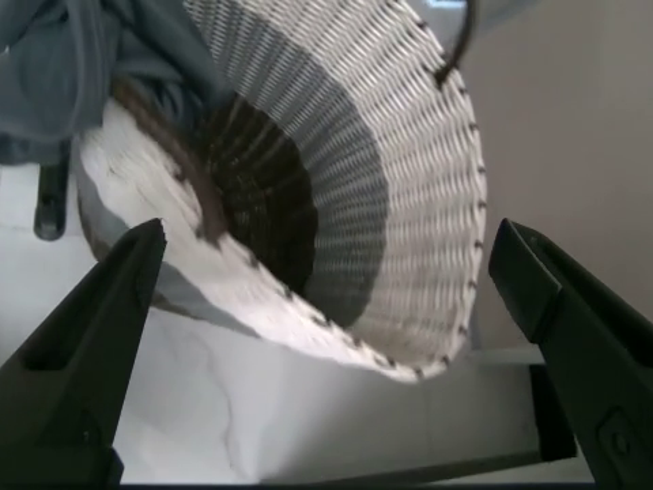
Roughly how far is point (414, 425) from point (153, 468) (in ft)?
1.727

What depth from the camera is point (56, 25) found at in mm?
221

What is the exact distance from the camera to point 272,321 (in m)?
0.390

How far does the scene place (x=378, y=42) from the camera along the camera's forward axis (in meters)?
0.489

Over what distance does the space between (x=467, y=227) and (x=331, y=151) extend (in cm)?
24.5

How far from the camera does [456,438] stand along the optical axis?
3.244 feet

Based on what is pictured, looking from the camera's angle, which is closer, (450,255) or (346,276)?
(450,255)

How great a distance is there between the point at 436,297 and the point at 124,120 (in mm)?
340

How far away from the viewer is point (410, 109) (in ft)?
1.690

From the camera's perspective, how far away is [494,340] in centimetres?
103.1

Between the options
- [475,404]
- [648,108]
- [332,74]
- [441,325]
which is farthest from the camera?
[475,404]

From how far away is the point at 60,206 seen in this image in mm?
617

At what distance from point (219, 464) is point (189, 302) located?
1.149ft

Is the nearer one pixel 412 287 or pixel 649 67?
pixel 412 287

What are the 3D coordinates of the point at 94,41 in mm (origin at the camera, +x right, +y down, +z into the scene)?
(-114, -100, 208)

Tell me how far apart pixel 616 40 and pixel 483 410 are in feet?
2.708

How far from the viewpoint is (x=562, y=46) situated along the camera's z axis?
978mm

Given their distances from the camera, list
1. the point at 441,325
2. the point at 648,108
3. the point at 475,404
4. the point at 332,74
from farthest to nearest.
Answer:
1. the point at 475,404
2. the point at 648,108
3. the point at 332,74
4. the point at 441,325

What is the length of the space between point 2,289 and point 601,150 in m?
1.069

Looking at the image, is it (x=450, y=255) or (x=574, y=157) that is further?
(x=574, y=157)

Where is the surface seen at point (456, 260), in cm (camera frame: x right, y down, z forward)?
(13.2, 1.6, 46.3)

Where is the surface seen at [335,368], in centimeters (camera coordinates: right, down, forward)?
(1.5, 23.4, 84.8)

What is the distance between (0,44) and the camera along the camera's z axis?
23.9 centimetres
